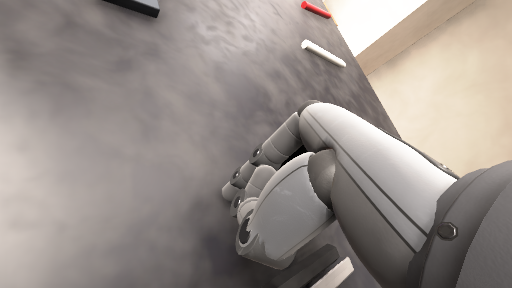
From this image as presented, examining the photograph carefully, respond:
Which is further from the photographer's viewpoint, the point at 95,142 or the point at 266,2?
the point at 266,2

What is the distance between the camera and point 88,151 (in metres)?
0.136

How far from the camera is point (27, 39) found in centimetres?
14.3

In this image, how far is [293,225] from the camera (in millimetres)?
88

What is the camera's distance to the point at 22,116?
0.409 feet

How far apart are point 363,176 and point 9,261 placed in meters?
0.152

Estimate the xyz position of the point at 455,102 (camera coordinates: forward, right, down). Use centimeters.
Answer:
(252.0, 225.9, -47.0)

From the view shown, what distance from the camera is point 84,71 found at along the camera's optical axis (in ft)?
0.513

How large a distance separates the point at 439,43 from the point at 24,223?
3.580 m

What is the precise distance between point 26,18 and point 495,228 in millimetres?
244

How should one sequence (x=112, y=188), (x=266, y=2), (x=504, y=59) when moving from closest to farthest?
(x=112, y=188) < (x=266, y=2) < (x=504, y=59)

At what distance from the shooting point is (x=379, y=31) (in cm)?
236.2

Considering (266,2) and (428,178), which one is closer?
(428,178)

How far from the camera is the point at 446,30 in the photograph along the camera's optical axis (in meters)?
2.555

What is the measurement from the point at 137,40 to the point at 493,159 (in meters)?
3.348

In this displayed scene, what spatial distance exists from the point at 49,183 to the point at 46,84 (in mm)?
65

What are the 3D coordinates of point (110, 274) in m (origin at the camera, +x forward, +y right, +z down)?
(0.118, -0.077, 0.069)

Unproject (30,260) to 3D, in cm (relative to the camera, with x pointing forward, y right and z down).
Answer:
(10.3, -10.4, 5.4)

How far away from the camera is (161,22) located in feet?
0.739

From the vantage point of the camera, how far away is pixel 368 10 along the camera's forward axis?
7.991ft

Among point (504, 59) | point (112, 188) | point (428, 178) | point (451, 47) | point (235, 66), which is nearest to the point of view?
point (428, 178)

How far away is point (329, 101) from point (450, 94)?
3.047 metres

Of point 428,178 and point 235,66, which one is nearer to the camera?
point 428,178
